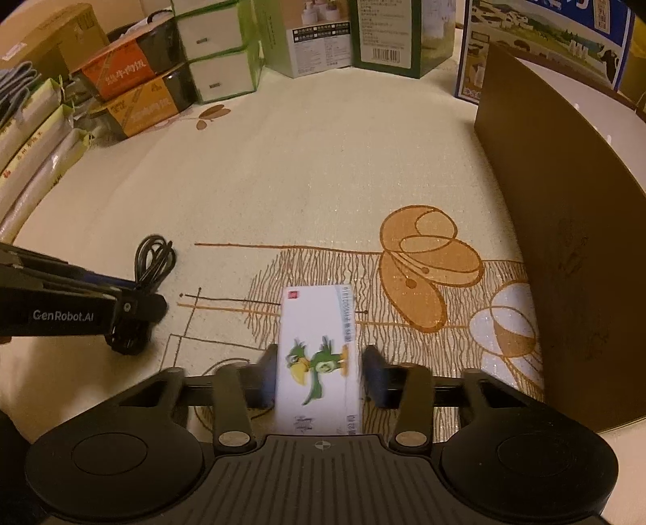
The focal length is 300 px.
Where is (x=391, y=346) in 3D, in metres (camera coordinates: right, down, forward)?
(0.040, 0.038, 0.169)

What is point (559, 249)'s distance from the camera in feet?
0.46

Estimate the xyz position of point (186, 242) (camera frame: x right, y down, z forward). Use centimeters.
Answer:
(-11.2, -3.0, 23.0)

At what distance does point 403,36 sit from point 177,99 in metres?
0.38

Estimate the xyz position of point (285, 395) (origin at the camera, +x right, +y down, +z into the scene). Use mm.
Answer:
(-15, 47, 116)

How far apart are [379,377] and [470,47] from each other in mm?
429

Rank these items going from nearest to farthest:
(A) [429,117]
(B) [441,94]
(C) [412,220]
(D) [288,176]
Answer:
(C) [412,220], (D) [288,176], (A) [429,117], (B) [441,94]

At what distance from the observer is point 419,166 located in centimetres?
26.1

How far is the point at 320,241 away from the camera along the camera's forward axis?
8.55 inches

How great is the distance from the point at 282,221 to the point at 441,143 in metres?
0.20

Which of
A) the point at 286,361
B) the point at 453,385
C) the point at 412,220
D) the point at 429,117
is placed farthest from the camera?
the point at 429,117

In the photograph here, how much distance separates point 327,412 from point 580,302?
14.0cm

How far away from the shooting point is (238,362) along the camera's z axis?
17.0cm

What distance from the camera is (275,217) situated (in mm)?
236

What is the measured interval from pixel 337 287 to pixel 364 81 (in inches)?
16.09

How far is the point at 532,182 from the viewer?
0.566ft

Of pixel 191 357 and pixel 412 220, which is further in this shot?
pixel 412 220

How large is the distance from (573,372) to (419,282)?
115 mm

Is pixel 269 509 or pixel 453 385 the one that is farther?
pixel 453 385

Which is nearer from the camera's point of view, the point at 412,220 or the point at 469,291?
the point at 469,291

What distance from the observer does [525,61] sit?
20.5cm

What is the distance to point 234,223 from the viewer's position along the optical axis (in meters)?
0.24

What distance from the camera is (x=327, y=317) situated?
0.449 feet
